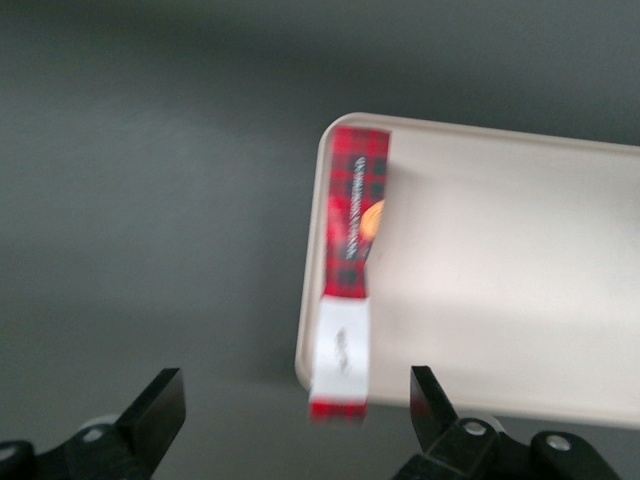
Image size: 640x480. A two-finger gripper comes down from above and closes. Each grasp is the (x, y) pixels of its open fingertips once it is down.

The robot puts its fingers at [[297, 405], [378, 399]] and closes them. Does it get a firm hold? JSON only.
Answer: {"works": false, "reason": "off_balance"}

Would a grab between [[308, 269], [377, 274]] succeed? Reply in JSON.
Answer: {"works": true}

